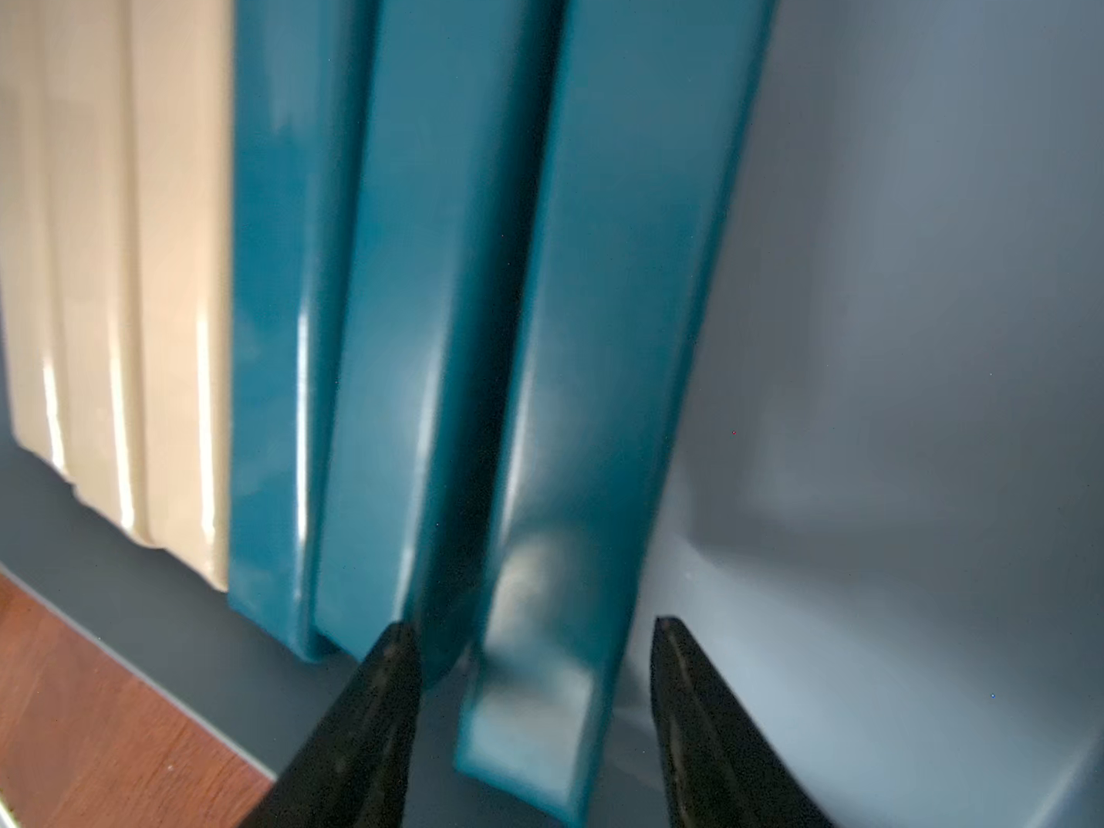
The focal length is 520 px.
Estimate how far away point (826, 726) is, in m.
0.11
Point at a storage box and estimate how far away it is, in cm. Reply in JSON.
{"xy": [944, 302], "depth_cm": 9.0}
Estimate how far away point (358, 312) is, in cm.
9.4
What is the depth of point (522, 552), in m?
0.09
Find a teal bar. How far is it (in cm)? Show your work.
Pixel: (593, 383)
Endpoints: (517, 350), (686, 386)
Size in pixels = sqrt((686 - 517)^2 + (386 - 350)^2) = 173 px
Real size ≈ 2.6 cm
Depth = focal length * real size / size in pixels = 520 * 2.6 / 173 = 7.8 cm
